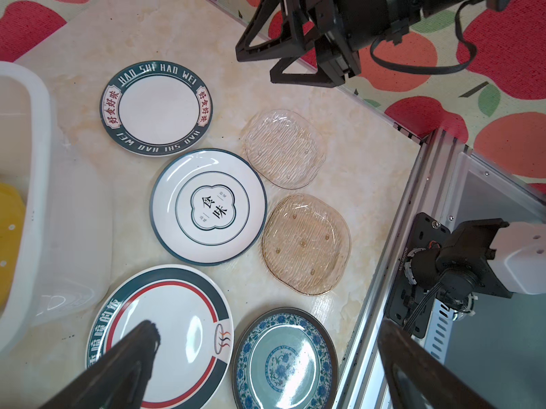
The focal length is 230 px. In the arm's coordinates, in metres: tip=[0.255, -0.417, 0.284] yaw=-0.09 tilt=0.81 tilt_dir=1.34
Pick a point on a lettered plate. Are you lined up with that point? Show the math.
Lettered plate: at (209, 198)
Spot straight below the gripper: (237, 298)
Offset right in the image: about -0.053 m
Offset up in the image: about 0.145 m
Image right, in the arm's axes = (cos(yaw), sin(yaw)) = (cos(-0.09), sin(-0.09)) = (0.996, -0.090)
Image up, in the arm's axes = (-sin(yaw), cos(yaw)) = (0.090, 0.996)
Move = offset right * image right + offset up * image up = -0.053 * (0.996, -0.090) + 0.145 * (0.090, 0.996) = (-0.040, 0.149) m
New position = tip + move = (0.255, -0.417) + (-0.040, 0.149) = (0.215, -0.268) m
Distance to move = sqrt((-0.040)^2 + 0.149^2) = 0.154 m
Lined up (within 0.02 m)? 0.154 >= 0.02, so no
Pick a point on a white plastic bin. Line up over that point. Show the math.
White plastic bin: at (4, 138)
Spot straight below the gripper: (237, 298)
Offset right in the image: about -0.279 m
Offset up in the image: about 0.169 m
Image right, in the arm's axes = (cos(yaw), sin(yaw)) = (cos(-0.09), sin(-0.09)) = (0.996, -0.090)
Image up, in the arm's axes = (-sin(yaw), cos(yaw)) = (0.090, 0.996)
Move = offset right * image right + offset up * image up = -0.279 * (0.996, -0.090) + 0.169 * (0.090, 0.996) = (-0.263, 0.193) m
New position = tip + move = (0.255, -0.417) + (-0.263, 0.193) = (-0.008, -0.224) m
Distance to move = sqrt((-0.263)^2 + 0.193^2) = 0.326 m
Lined up before the move (within 0.02 m)? 0.326 >= 0.02, so no
